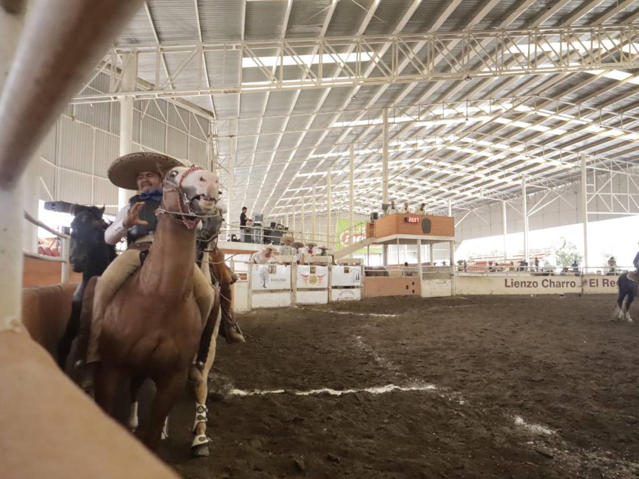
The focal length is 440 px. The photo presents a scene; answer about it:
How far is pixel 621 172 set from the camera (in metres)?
29.2

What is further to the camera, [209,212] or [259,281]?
[259,281]

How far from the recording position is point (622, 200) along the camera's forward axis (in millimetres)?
33700

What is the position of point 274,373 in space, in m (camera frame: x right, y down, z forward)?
(-0.55, 1.68, 5.52)

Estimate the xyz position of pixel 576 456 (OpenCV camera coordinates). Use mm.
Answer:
(1862, 1572, 3080)

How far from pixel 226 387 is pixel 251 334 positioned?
11.4ft

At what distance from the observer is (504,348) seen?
6.76m

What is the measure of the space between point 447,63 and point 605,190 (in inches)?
1027

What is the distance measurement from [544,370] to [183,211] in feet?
16.0

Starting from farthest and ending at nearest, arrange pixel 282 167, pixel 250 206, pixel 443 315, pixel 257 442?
pixel 250 206 → pixel 282 167 → pixel 443 315 → pixel 257 442

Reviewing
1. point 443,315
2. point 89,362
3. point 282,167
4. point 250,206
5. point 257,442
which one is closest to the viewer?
point 89,362

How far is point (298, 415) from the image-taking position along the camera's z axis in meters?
3.98

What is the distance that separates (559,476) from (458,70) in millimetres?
16190

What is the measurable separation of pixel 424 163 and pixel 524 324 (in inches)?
974

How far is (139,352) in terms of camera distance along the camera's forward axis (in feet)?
8.70

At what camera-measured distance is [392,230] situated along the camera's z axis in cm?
2001

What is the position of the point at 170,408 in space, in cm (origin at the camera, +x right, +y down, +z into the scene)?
(-93, 106, 281)

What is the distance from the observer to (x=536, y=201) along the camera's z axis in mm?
42268

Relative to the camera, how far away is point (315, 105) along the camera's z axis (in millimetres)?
19602

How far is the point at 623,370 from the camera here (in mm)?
5318

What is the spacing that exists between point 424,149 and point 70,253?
28.0m

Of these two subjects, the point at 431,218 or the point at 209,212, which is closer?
the point at 209,212

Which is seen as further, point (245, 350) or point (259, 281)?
point (259, 281)
